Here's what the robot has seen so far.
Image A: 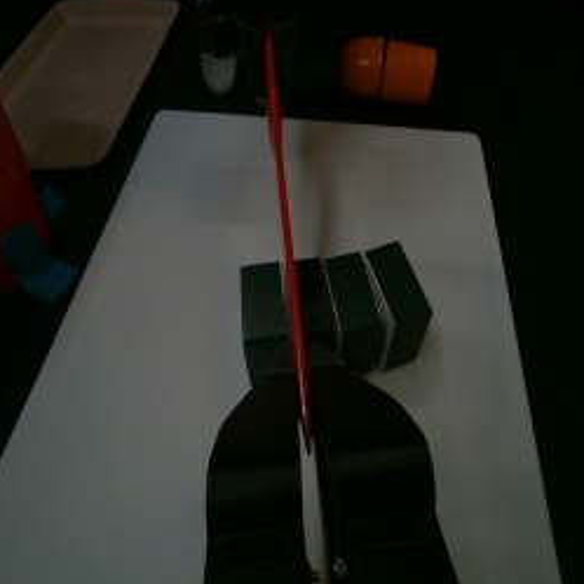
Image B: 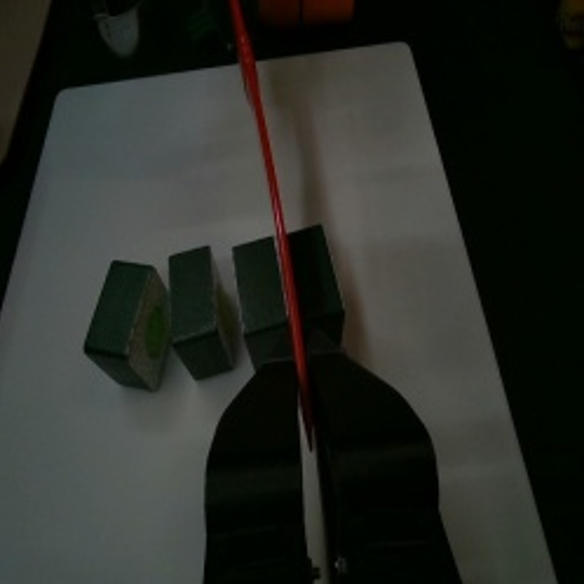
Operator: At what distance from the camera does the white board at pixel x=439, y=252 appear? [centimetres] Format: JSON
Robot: {"result_cm": 19.8}
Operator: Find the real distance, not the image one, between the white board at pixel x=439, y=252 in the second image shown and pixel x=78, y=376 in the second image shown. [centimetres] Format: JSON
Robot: {"result_cm": 19.5}
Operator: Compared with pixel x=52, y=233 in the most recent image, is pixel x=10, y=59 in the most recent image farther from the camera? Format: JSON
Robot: {"result": true}
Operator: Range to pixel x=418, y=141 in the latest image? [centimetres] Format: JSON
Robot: {"result_cm": 22.4}
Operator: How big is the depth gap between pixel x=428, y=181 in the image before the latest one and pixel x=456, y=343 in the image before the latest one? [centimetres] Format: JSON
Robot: {"result_cm": 5.5}
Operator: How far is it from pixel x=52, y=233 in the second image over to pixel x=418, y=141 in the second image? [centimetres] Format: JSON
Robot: {"result_cm": 22.3}
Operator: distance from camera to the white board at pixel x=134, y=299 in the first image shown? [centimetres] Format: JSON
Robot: {"result_cm": 22.8}
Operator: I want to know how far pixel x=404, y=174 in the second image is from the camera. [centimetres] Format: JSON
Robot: {"result_cm": 21.6}
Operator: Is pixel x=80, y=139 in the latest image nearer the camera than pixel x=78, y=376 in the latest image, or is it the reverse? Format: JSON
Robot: {"result": "pixel x=78, y=376 in the latest image"}
